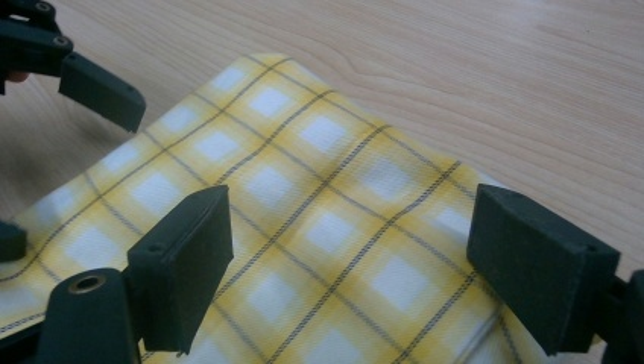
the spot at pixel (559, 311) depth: 6 cm.
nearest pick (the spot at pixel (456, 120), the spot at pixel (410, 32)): The spot at pixel (456, 120).
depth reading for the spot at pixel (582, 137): 16 cm.
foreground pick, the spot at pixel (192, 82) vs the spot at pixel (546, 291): The spot at pixel (546, 291).
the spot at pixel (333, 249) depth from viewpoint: 11 cm.
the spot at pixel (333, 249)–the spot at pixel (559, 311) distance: 7 cm.
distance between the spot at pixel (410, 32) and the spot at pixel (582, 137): 13 cm.
